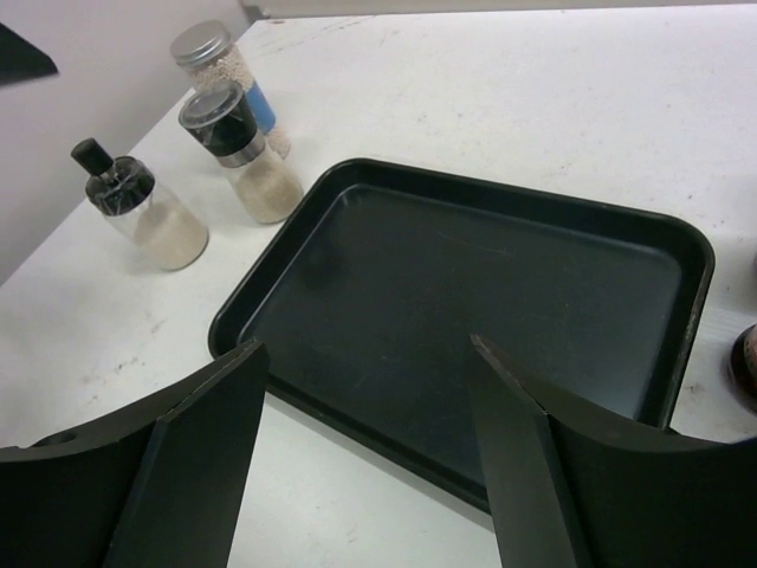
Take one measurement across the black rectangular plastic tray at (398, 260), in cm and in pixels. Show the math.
Physical span ≈ 34.0 cm
Edges: (250, 271), (677, 391)
Span in pixels = √((677 - 250)² + (391 - 271)²) = 444 px
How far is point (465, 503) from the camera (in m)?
0.292
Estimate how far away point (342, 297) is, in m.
0.408
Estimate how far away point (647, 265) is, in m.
0.341
